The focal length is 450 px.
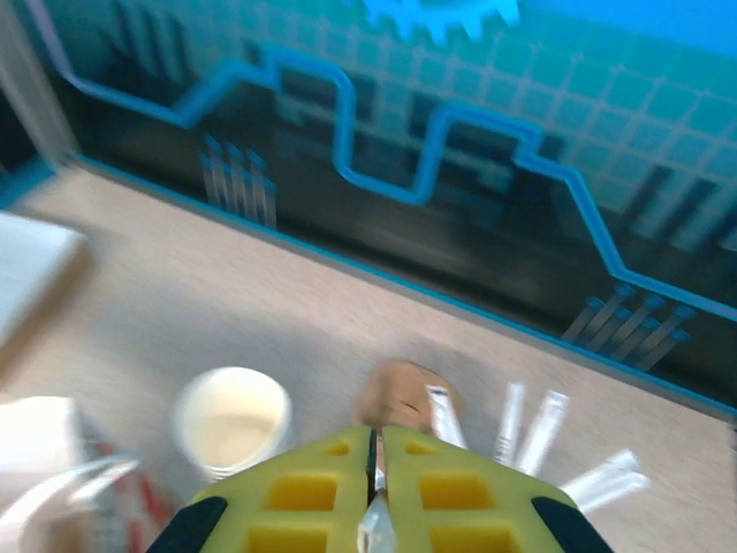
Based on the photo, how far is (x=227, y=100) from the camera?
2.008 ft

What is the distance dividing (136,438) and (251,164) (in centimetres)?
40.2

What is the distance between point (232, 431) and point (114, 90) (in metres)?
0.568

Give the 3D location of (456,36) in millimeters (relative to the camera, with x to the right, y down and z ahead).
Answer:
(86, -243, 445)

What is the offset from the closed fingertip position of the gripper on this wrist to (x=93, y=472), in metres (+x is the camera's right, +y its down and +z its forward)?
(-0.119, 0.047, 0.097)

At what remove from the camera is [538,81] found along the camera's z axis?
444 millimetres

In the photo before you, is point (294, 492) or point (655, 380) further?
point (655, 380)

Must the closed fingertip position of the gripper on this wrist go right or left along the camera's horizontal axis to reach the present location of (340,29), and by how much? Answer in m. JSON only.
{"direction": "left", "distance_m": 0.034}

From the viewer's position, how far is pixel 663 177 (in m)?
0.458

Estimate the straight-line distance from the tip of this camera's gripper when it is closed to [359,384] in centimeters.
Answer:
50.6

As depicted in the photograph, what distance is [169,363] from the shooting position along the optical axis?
58.1 centimetres

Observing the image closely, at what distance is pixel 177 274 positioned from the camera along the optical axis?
670 mm

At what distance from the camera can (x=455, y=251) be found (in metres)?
0.641

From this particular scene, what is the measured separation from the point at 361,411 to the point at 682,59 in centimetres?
43.4

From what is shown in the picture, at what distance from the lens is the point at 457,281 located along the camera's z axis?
680 mm

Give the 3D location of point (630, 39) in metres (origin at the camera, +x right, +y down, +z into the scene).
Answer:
(0.228, -0.212, 0.391)

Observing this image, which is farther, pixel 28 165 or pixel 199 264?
pixel 28 165

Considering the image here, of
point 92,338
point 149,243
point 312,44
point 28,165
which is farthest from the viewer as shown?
point 28,165

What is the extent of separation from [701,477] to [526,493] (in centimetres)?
66.5

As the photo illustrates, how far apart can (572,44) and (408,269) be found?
375 mm

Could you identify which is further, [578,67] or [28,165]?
[28,165]

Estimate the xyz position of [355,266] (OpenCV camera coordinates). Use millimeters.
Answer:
(-24, -23, 718)

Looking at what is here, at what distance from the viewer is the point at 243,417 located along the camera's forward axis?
1.362 feet

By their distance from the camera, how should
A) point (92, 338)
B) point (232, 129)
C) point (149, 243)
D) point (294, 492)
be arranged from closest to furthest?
1. point (294, 492)
2. point (92, 338)
3. point (232, 129)
4. point (149, 243)

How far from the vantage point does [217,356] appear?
0.593 m

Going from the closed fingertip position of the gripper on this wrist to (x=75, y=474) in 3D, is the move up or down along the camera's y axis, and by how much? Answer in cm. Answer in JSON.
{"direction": "down", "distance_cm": 4.3}

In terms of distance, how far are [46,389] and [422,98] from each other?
56.4 cm
